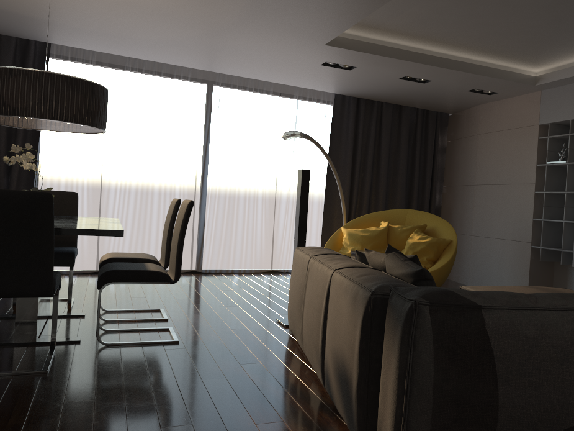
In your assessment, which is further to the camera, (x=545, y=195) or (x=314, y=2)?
(x=545, y=195)

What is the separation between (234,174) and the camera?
737 centimetres

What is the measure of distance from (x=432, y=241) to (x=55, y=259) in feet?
11.6

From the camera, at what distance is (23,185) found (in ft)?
20.8

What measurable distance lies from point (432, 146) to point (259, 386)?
19.6 ft

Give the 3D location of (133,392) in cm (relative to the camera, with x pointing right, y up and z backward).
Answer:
(-76, -88, -283)

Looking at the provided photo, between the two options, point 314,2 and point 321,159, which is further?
point 321,159

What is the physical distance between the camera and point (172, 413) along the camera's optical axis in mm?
2572

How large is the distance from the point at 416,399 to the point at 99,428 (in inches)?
53.6

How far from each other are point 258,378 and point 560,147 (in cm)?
475

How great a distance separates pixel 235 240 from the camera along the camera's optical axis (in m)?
7.45

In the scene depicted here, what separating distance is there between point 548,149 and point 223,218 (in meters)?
4.12

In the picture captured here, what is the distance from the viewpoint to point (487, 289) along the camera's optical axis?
4172mm

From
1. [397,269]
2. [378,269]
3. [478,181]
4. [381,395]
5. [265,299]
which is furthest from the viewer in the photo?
[478,181]

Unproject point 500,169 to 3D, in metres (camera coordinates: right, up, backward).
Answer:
(2.74, 0.59, -6.75)

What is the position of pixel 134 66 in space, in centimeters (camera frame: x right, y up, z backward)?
(-182, 179, -684)

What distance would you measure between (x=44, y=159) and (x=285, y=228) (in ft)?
10.0

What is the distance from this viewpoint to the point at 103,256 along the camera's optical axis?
180 inches

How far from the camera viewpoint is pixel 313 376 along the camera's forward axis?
10.4ft

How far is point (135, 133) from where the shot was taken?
6910 mm

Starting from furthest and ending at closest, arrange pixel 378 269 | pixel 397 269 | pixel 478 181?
pixel 478 181, pixel 378 269, pixel 397 269

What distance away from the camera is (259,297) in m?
5.67

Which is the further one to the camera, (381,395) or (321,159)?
(321,159)
